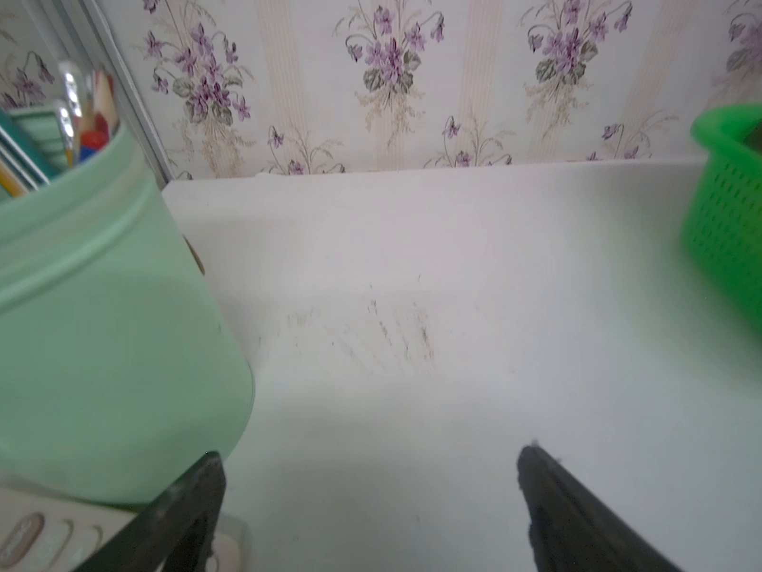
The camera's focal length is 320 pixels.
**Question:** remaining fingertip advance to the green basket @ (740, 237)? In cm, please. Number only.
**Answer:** 15.6

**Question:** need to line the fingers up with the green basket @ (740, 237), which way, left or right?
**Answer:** right

